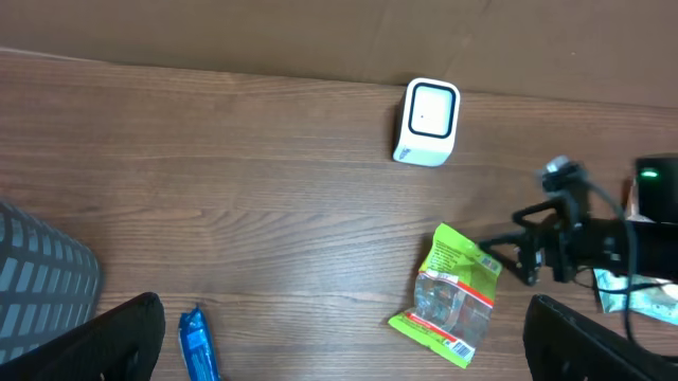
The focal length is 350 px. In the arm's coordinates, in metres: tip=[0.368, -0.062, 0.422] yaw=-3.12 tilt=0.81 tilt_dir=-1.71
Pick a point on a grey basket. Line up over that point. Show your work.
Grey basket: at (43, 286)
Where the gripper would land: (289, 313)
Offset right in the picture ≈ -0.239 m
Offset up in the picture ≈ 0.021 m
Picture right, in the arm's axes = (cos(yaw), sin(yaw)) = (cos(-3.12), sin(-3.12)) = (-1.000, -0.022)
Picture up, in the arm's axes = (-sin(yaw), cos(yaw)) = (0.022, -1.000)
Move = offset right * picture right + offset up * picture up = -0.239 * (-1.000, -0.022) + 0.021 * (0.022, -1.000) = (0.239, -0.016) m
New position = tip + move = (0.368, -0.062) + (0.239, -0.016) = (0.607, -0.078) m
Distance to move = sqrt(0.239^2 + (-0.016)^2) = 0.240 m
Lined up already (within 0.02 m)? 0.240 >= 0.02, so no
